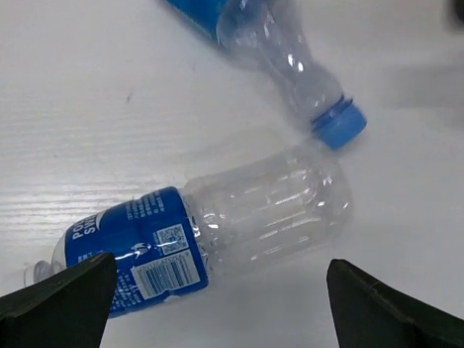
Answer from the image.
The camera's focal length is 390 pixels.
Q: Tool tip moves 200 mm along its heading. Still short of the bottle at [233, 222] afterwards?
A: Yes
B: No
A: B: No
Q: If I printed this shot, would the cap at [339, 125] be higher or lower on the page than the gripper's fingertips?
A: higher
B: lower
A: A: higher
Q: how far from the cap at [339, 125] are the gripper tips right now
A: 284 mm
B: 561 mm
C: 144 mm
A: C: 144 mm
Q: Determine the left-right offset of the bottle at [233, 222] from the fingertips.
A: 4 mm to the right
